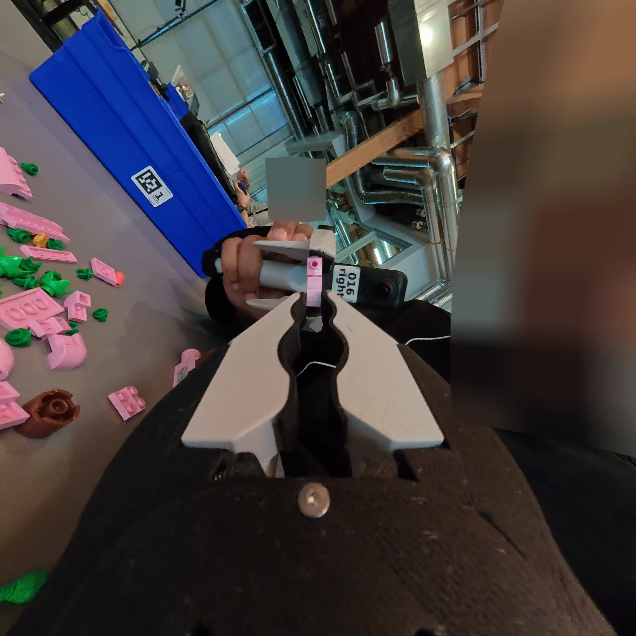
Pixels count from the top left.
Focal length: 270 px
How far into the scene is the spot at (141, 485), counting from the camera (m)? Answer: 0.056m
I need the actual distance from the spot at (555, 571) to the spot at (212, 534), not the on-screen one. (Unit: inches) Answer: 2.3in
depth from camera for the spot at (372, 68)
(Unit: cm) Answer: 333.3cm
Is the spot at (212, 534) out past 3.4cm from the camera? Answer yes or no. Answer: yes
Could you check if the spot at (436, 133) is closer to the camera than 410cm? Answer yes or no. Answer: yes
